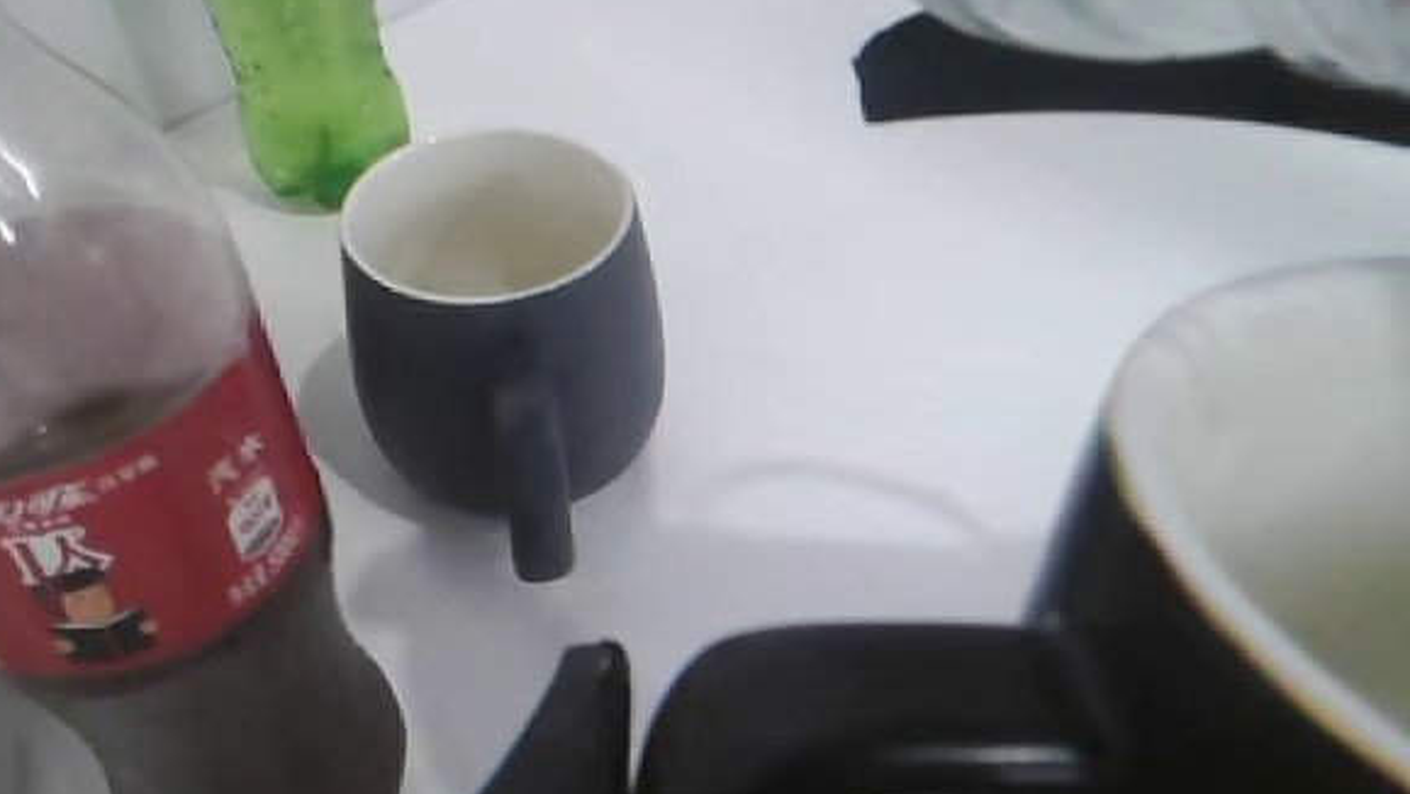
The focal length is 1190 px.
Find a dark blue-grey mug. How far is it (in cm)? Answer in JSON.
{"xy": [500, 337], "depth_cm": 29.0}
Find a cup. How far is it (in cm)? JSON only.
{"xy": [1240, 697], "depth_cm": 6.6}
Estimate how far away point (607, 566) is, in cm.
33.2
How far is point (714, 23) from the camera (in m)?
0.546
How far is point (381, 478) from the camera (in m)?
0.361
